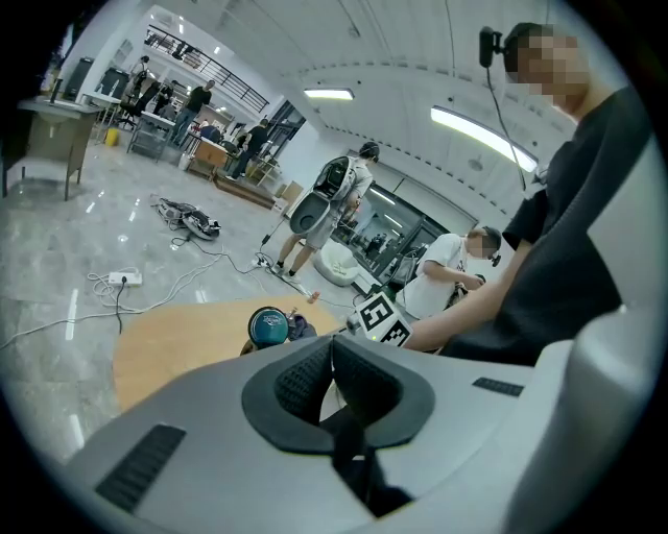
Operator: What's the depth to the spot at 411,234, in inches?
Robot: 115.2 inches
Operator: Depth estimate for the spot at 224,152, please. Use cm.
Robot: 247.1 centimetres
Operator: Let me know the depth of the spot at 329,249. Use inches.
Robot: 116.6 inches
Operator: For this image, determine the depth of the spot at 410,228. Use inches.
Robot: 117.2 inches
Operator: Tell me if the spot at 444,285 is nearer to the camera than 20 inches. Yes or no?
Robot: no
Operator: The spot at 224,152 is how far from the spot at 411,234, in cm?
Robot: 419.1 centimetres
